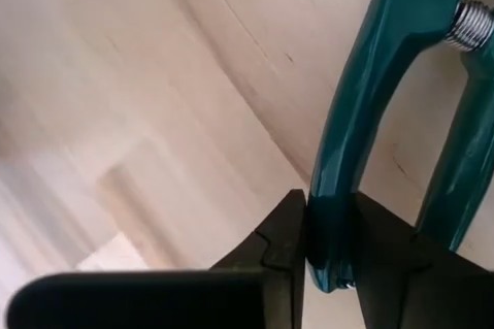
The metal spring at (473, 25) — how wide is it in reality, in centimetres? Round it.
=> 1 cm
